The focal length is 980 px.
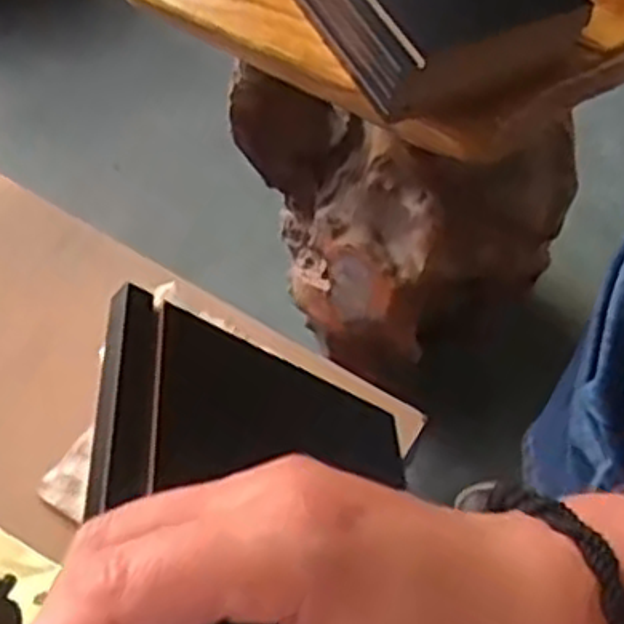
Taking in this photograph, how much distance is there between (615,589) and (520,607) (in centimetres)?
2.5

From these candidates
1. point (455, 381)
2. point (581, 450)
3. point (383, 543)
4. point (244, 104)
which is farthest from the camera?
point (455, 381)

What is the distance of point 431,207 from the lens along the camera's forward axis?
836mm

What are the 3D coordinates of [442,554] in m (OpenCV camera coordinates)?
(0.029, 0.053, 0.218)

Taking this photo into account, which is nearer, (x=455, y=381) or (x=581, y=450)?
(x=581, y=450)

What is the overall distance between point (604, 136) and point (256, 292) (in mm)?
511

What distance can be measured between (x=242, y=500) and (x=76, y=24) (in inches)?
49.75

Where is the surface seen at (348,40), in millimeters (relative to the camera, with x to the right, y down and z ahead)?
(25, -182, 646)

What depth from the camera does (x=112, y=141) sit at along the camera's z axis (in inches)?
55.86

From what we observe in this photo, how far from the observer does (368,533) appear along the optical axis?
0.211m

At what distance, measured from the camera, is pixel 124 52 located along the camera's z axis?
4.493 feet

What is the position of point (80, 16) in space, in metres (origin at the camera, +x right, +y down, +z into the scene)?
(-0.322, -0.413, 1.353)

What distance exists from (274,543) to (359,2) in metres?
0.491

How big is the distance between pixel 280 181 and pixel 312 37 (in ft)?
0.971

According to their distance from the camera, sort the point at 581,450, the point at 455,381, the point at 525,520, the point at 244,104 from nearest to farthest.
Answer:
the point at 525,520 → the point at 581,450 → the point at 244,104 → the point at 455,381

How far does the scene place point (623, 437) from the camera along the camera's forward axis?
578mm

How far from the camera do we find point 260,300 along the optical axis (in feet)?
4.005

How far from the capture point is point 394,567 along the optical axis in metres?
0.211

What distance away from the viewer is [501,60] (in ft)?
2.020

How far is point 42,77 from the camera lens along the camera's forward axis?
4.536ft

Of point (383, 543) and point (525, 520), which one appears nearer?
point (383, 543)

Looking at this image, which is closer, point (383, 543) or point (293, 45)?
point (383, 543)

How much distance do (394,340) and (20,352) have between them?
342 mm
